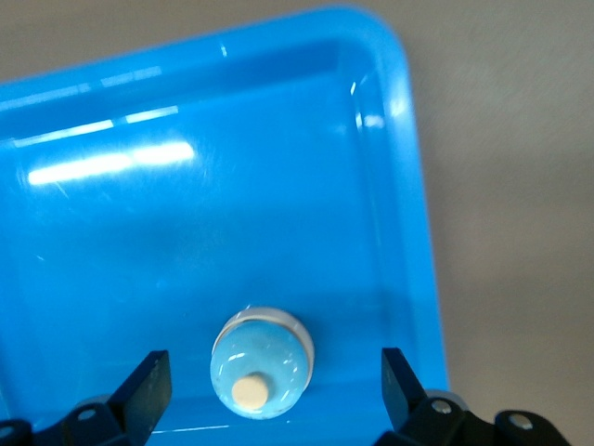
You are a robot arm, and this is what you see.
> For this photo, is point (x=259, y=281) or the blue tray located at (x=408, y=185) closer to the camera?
The blue tray located at (x=408, y=185).
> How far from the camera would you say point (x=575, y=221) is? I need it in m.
About 0.207 m.
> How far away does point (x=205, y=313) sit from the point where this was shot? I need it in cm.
About 23.6 cm.
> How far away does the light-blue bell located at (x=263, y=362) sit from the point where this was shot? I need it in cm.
About 20.3 cm.
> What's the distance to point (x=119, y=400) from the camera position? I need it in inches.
About 4.5 in.
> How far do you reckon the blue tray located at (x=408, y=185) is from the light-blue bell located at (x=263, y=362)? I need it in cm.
About 12.6 cm.
